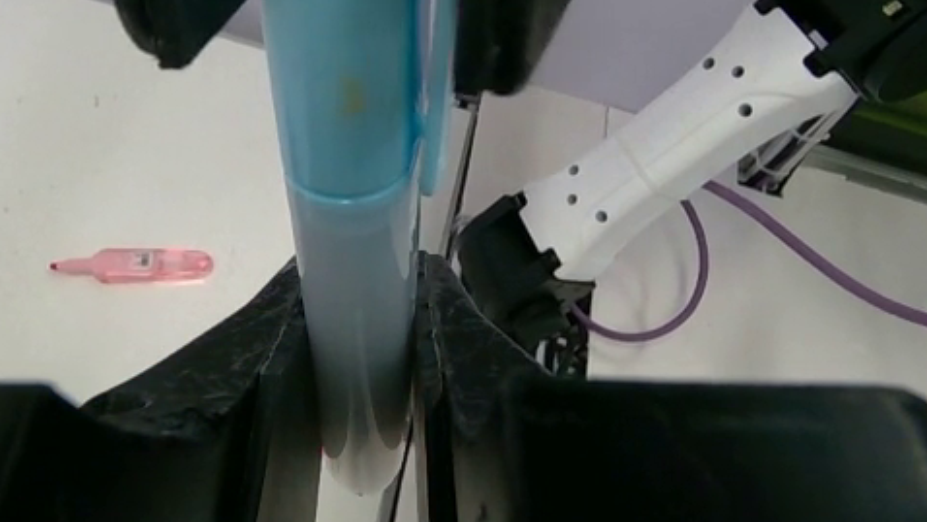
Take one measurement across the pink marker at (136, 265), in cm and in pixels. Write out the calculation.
Real span ≈ 12.0 cm
Opposite edges: (51, 265), (212, 265)
Span in the image = 212 − 51 = 161 px
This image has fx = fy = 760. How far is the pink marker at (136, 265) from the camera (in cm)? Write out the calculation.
Depth = focal length × real span ÷ span in the image = 760 × 12.0 ÷ 161 = 56.6 cm
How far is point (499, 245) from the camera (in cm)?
50.4
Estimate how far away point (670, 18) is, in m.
0.69
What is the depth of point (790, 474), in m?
0.03
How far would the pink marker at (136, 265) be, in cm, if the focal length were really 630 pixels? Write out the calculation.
Depth = focal length × real span ÷ span in the image = 630 × 12.0 ÷ 161 = 47.0 cm
